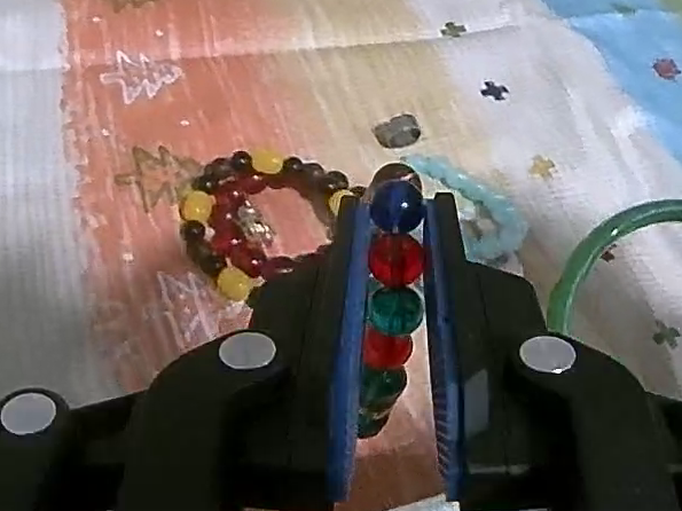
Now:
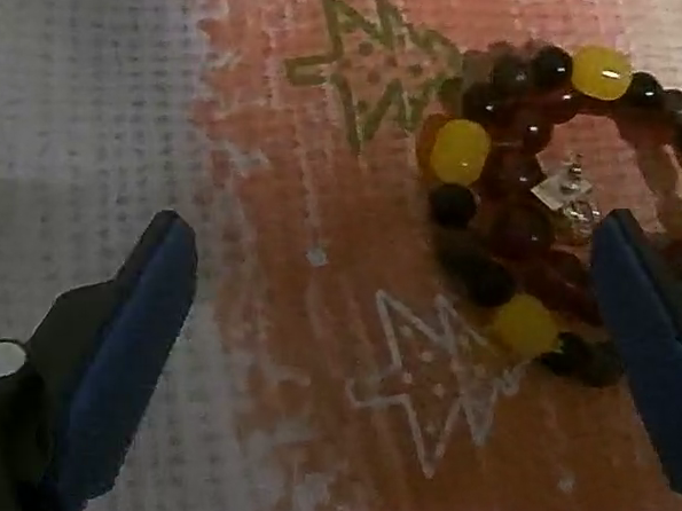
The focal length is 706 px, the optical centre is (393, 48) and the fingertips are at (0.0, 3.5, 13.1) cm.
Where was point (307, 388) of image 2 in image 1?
[122, 309]
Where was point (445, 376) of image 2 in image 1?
[190, 305]
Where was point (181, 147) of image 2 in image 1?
[66, 217]
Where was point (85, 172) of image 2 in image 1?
[23, 230]
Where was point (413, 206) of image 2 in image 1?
[176, 233]
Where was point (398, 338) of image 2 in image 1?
[167, 289]
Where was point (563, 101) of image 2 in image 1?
[255, 180]
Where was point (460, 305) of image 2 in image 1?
[200, 276]
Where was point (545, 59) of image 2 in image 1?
[235, 158]
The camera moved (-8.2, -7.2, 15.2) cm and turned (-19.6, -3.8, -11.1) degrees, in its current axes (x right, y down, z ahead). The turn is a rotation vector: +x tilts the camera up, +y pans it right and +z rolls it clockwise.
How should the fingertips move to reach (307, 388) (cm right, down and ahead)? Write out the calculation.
Same point in image 1: (122, 309)
Lens distortion: significant, but it mostly cancels in the depth
Corrected for the turn = (122, 309) rotated by (19.6, 3.8, 11.1) degrees = (168, 7)
Shift in y = 7 - 388 = -381 px
Pixels from centre = 7 - 48 = -41 px
Depth = (focal length * move down - pixels from centre * move ahead) / shift = (706 * (-7.2) - (-41) * 15.2) / (-381) = (-5083.2 - (-623.2)) / (-381) = -4460 / (-381) = 11.7 cm
Right of the camera: about -1.6 cm
Down from the camera: about 6.2 cm
Offset = (right, down, depth) - fingertips = (-1.6, 6.2, 11.7) - (0.0, 3.5, 13.1) = (-1.6, 2.7, -1.4) cm
Between the fingers? no
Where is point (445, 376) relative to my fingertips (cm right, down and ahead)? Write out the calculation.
Same point in image 1: (190, 305)
Lens distortion: significant, but it mostly cancels in the depth
Corrected for the turn = (190, 305) rotated by (19.6, 3.8, 11.1) degrees = (229, 16)
Shift in y = 16 - 376 = -360 px
Pixels from centre = 16 - 48 = -32 px
Depth = (focal length * move down - pixels from centre * move ahead) / shift = (706 * (-7.2) - (-32) * 15.2) / (-360) = (-5083.2 - (-486.4)) / (-360) = -4596.8 / (-360) = 12.8 cm
Right of the camera: about 1.0 cm
Down from the camera: about 6.4 cm
Offset = (right, down, depth) - fingertips = (1.0, 6.4, 12.8) - (0.0, 3.5, 13.1) = (1.0, 2.9, -0.3) cm
Between the fingers? no
